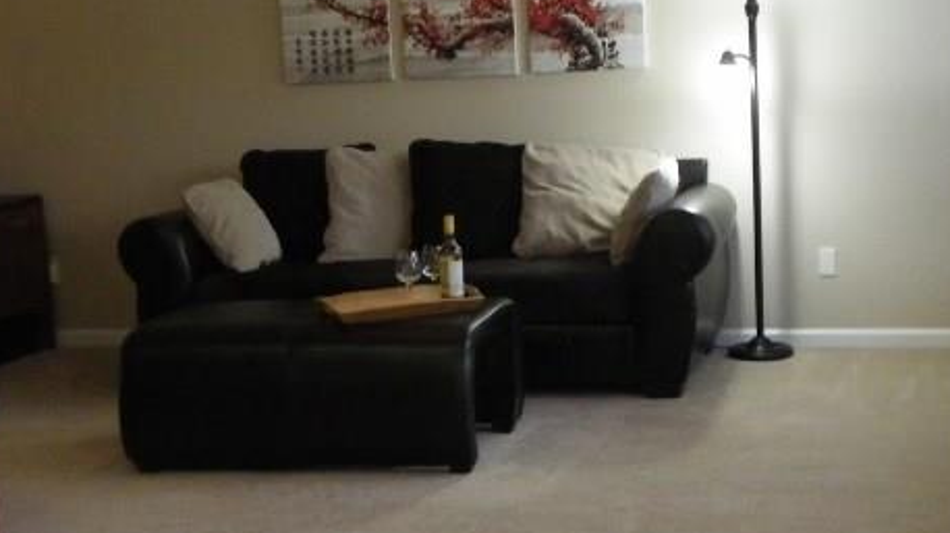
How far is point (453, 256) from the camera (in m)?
5.327
